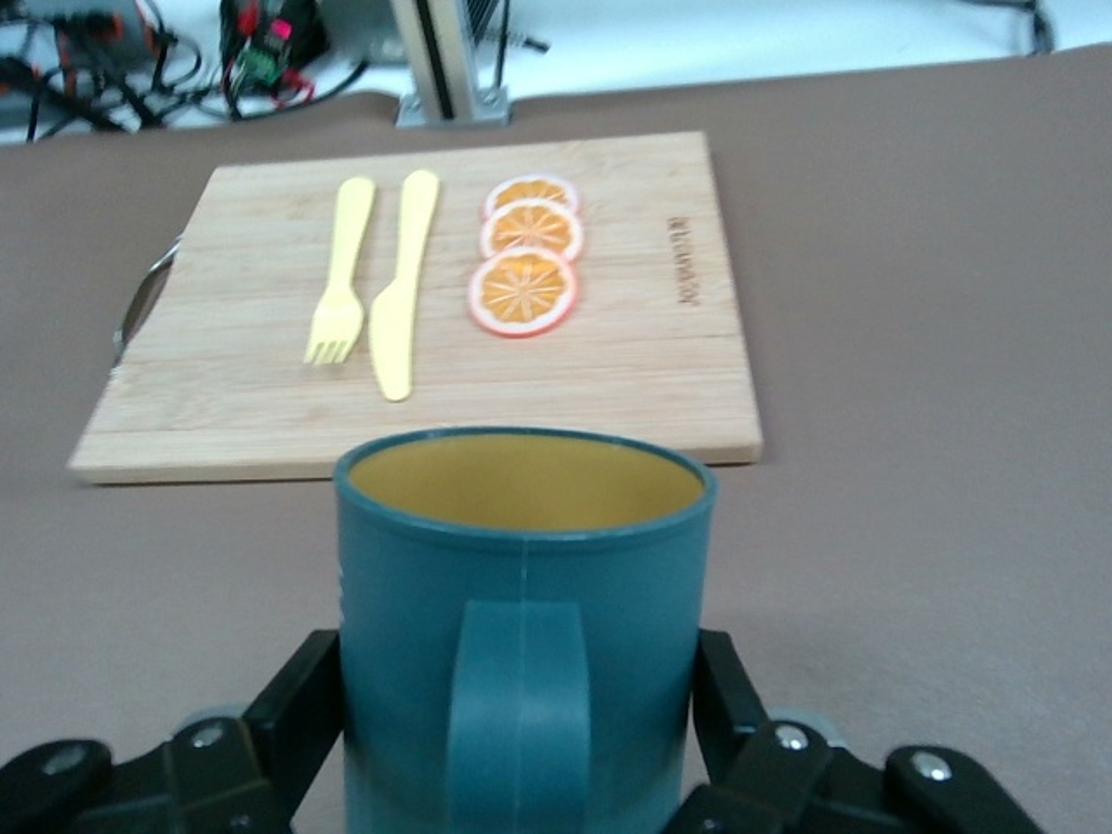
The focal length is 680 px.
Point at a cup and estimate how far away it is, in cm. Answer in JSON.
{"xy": [523, 565], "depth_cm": 10.6}
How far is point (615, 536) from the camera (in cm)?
10.9
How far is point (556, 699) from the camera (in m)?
0.097
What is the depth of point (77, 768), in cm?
10.1
